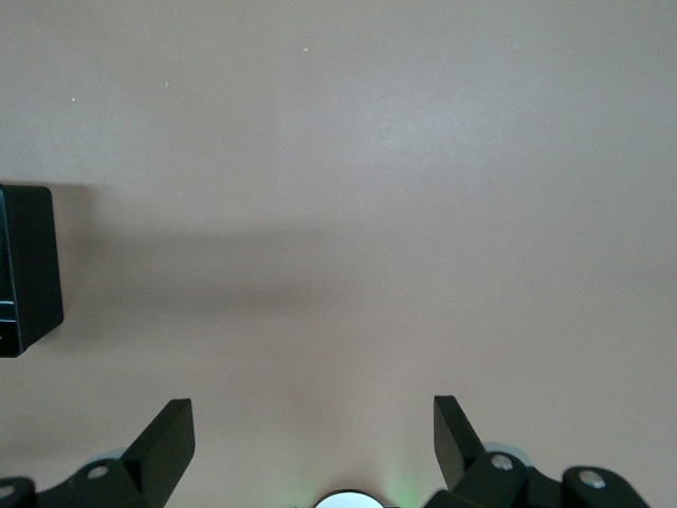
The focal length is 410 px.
1. Camera distance of the point at (248, 58)? A rough figure will do. Reply in plain English.
It's about 58 centimetres away.
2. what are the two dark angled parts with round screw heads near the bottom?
they look like the fingers of the gripper the camera is mounted on.
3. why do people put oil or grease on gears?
it cuts down friction and wear so the gears run smoothly and last longer.
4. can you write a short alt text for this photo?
a robot gripper's view of a mostly bare, pale surface, with something dark partly in view at the left edge.
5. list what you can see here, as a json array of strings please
["pale grey surface", "two black gripper fingers", "black boxy object", "white rounded object"]
6. How far away from the viewer does the point at (113, 239) sit? A rough figure will do. Reply in plain English.
Somewhere near 64 centimetres.
7. What's the z-distance of the box at (22, 265) from the camera? A rough figure will do. Reply in plain English.
56 centimetres.
